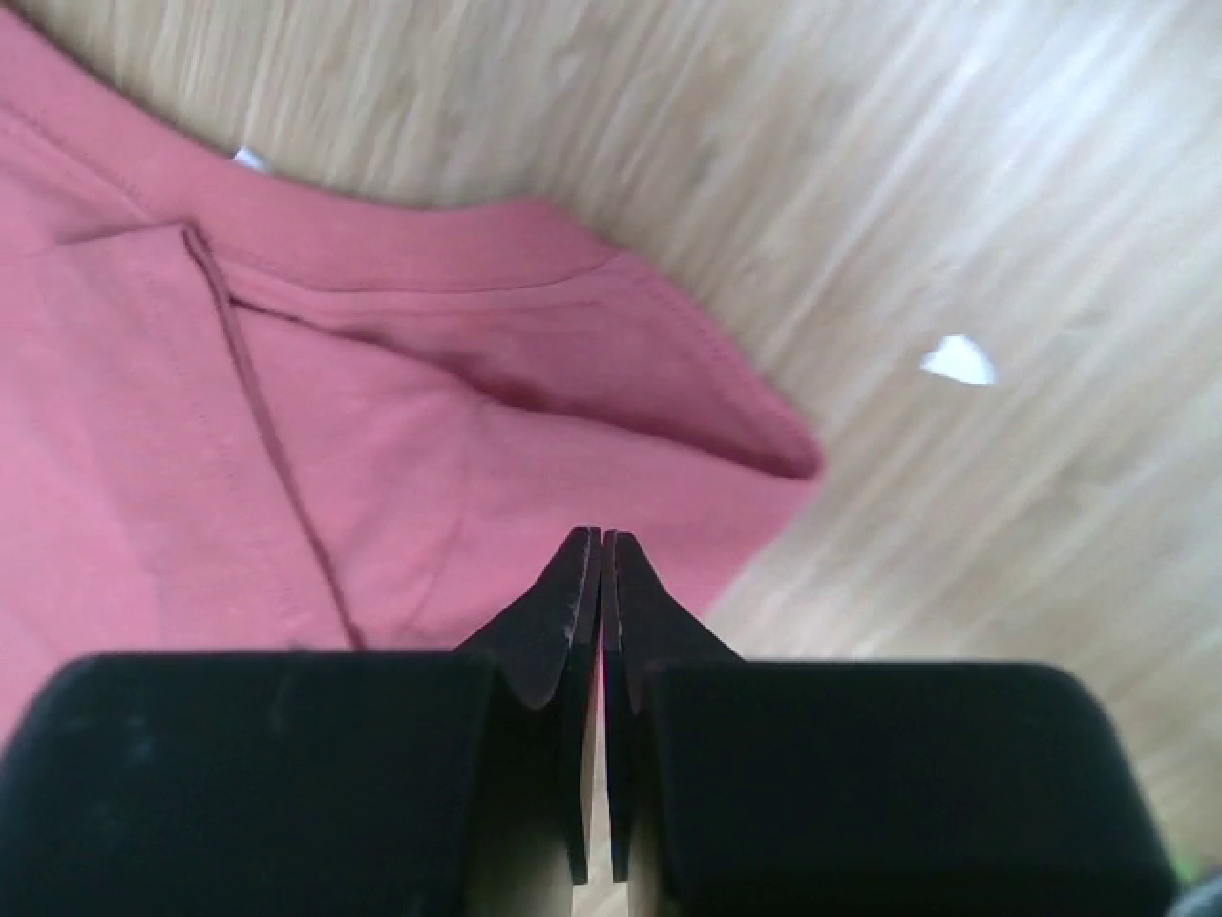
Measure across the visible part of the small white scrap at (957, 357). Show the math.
True size ≈ 1.3 cm
Endpoints: (935, 350), (993, 369)
Size in the image = √((993 - 935)² + (369 - 350)²) = 61 px
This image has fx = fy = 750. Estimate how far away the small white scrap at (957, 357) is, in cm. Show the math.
Distance from the camera = focal length × true size / size in the image = 750 × 1.3 / 61 = 16.0 cm
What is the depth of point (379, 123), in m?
0.166
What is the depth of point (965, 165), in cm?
14.6
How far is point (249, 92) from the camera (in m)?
0.168
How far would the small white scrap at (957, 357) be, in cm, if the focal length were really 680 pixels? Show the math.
Distance from the camera = focal length × true size / size in the image = 680 × 1.3 / 61 = 14.5 cm
